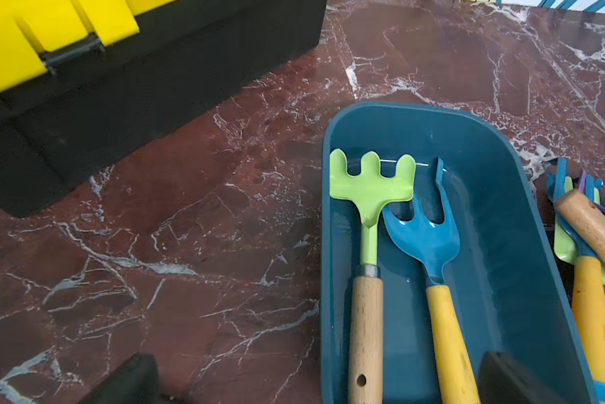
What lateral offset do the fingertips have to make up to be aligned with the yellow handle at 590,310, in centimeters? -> Right 20.4cm.
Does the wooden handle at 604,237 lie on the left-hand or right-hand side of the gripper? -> Right.
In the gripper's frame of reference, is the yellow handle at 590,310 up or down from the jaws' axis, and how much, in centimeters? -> Down 11.1cm.
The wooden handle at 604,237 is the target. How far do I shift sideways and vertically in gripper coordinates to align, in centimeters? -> Right 23.1cm, down 7.8cm.
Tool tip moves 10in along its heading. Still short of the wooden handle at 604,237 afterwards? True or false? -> False.
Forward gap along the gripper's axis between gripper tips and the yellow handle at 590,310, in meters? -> Roughly 0.122m.
